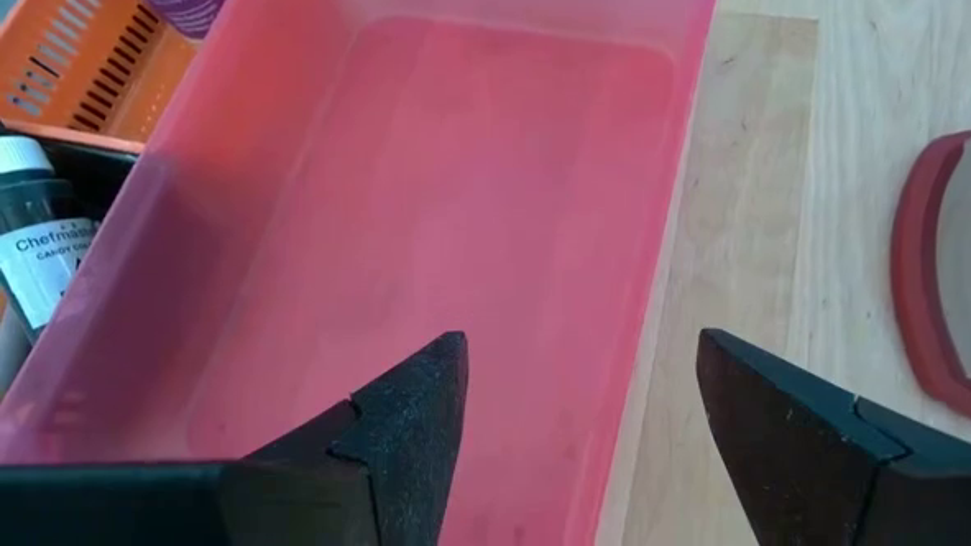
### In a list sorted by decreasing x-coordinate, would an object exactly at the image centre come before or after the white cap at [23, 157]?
Before.

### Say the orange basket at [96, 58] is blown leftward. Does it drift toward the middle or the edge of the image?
The edge.

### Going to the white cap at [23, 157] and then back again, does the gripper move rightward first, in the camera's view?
No.

